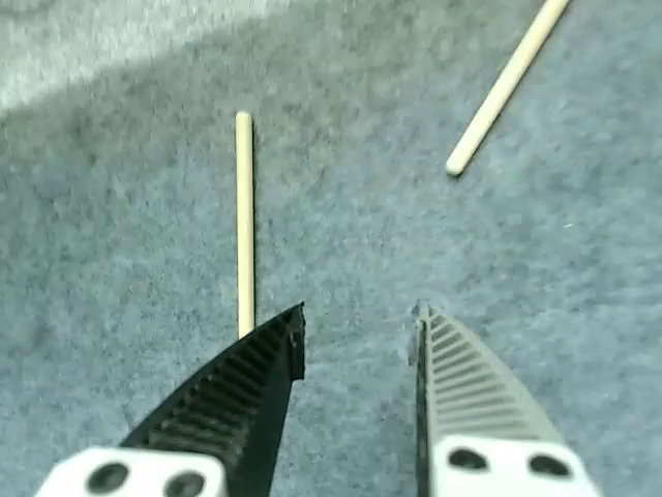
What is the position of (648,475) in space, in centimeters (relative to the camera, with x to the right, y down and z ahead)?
(9.6, 6.9, 14.0)

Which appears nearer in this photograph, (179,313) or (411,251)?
(411,251)

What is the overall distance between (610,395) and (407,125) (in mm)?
102

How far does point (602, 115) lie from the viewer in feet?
0.44

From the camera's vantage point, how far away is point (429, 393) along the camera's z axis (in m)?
0.09

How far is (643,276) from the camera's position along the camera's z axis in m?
0.14

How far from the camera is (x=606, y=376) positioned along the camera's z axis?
140 mm

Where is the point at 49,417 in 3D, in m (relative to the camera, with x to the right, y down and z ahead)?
(-0.119, 0.071, 0.197)

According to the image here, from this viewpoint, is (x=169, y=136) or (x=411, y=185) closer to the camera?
(x=411, y=185)

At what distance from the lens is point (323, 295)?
16.0cm

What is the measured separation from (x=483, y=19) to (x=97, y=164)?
0.474ft

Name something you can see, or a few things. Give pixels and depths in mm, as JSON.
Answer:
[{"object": "chopstick", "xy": [245, 223], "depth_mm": 163}]

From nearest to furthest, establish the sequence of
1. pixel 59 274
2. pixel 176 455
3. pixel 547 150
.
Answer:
pixel 176 455 → pixel 547 150 → pixel 59 274

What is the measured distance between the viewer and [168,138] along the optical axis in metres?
0.17

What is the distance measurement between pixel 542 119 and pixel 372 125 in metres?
0.05

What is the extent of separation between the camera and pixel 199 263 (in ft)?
0.56

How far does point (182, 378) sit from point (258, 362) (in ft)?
0.27

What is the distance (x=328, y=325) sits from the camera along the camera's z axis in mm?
161
